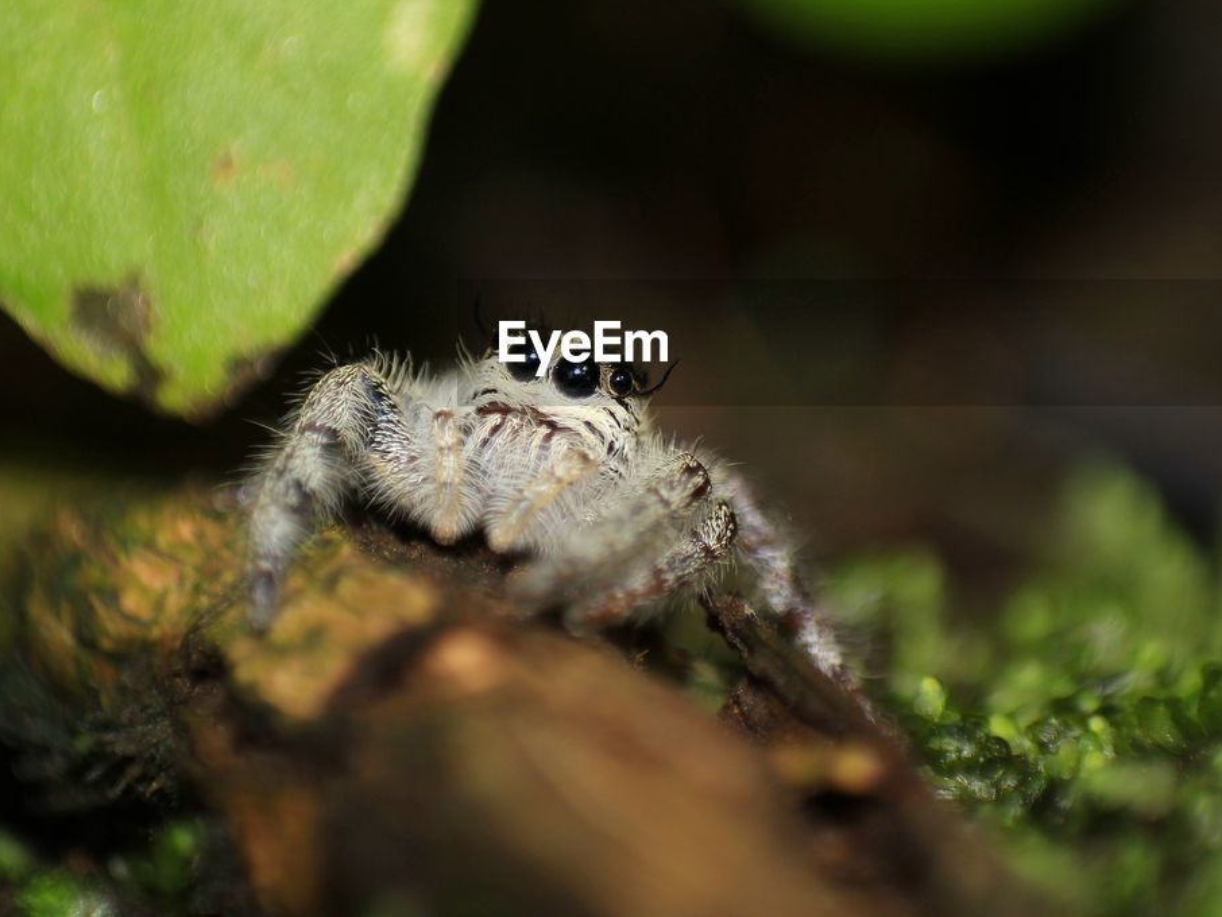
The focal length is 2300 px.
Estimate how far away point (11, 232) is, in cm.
5.4
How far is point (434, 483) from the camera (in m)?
0.053
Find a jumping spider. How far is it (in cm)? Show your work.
Position in the image: (529, 487)
Endpoints: (285, 436), (792, 554)
Size in pixels = √((792 − 285)² + (554 − 436)²) = 521 px
Actual size ≈ 1.2 cm
Distance = focal length × actual size / size in pixels = 2300 × 1.2 / 521 = 5.3 cm
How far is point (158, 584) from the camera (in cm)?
5.5
